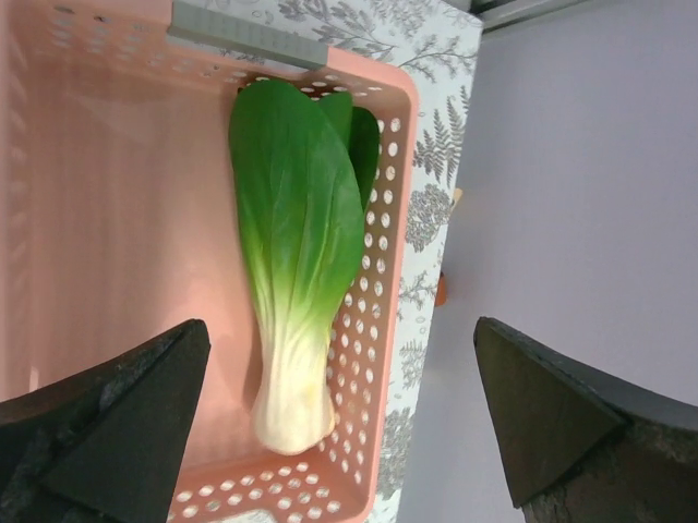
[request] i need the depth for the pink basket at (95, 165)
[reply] about 10.6in
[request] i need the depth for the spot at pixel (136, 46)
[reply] about 9.3in
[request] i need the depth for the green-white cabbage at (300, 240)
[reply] about 10.7in
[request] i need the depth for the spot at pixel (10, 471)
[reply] about 2.4in
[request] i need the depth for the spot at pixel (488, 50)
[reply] about 17.2in
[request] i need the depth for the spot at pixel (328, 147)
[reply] about 9.9in
